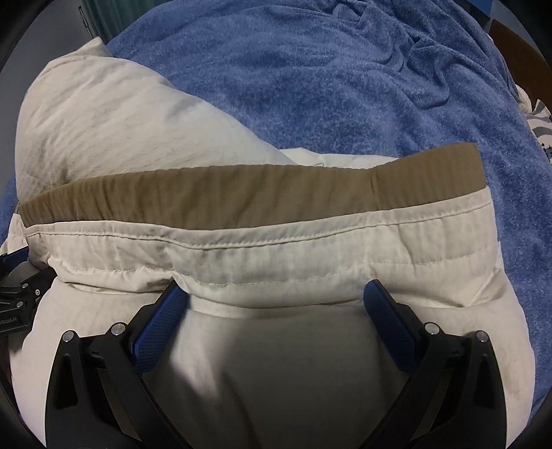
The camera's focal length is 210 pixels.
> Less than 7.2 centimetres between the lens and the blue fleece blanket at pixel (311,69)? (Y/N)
N
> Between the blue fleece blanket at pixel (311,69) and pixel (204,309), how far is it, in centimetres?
20.7 centimetres
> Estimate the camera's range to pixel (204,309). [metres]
0.095 metres
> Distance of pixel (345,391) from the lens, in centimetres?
6.8 centimetres
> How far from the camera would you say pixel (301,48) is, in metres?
0.200 metres
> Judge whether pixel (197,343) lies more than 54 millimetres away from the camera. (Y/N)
Y
